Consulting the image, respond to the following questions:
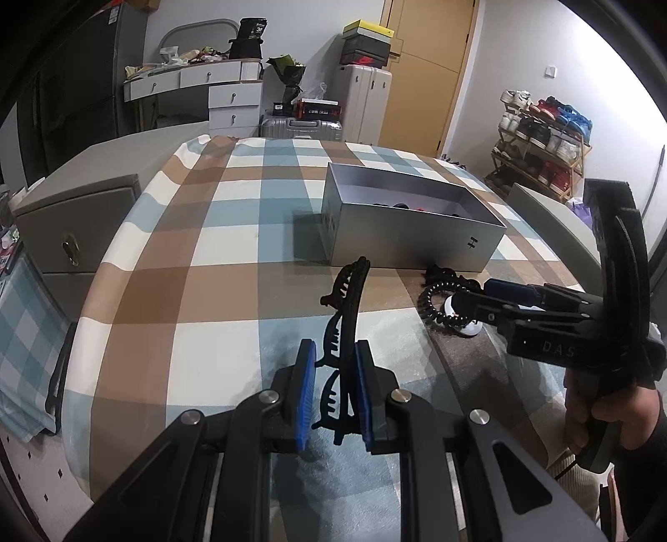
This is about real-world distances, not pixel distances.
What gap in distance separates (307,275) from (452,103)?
2.632m

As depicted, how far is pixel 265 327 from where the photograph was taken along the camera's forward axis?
0.572 feet

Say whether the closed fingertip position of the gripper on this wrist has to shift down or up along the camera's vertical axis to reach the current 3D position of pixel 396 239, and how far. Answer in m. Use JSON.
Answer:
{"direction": "up", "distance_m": 0.075}

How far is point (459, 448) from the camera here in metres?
0.062

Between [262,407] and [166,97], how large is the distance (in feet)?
7.435

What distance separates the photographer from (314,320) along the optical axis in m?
0.186

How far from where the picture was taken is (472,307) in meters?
0.164

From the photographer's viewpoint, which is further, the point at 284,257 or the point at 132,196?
the point at 132,196

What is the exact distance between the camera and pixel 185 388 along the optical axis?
0.429 ft

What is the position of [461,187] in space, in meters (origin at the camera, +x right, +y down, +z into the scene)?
(0.164, -0.126, 0.285)

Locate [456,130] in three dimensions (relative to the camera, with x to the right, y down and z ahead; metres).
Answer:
(1.212, -1.530, 1.999)

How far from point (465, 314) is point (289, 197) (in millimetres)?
251

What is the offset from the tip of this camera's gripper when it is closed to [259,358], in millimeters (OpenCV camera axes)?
(-49, 13, 27)

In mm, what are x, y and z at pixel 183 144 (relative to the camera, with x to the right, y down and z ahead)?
(-275, -256, 357)

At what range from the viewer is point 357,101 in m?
1.338

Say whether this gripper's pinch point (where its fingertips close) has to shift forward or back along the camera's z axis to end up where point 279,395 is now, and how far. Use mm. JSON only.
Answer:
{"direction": "back", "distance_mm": 53}

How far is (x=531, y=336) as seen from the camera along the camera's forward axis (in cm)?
10.6

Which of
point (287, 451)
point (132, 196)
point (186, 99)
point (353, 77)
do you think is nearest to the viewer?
point (287, 451)

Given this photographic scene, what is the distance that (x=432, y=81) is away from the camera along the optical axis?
165.0 cm

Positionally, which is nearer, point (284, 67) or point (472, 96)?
point (284, 67)

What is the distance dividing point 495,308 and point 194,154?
19.89 inches

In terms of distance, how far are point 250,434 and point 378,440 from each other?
0.036m

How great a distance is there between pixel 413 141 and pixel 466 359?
2501 mm

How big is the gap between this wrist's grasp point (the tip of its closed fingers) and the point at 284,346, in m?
0.050

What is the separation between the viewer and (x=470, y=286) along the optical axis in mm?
225

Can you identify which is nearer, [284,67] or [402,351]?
[402,351]

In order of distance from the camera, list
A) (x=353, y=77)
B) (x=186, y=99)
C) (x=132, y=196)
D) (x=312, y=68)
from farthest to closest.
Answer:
(x=312, y=68) > (x=186, y=99) > (x=353, y=77) > (x=132, y=196)
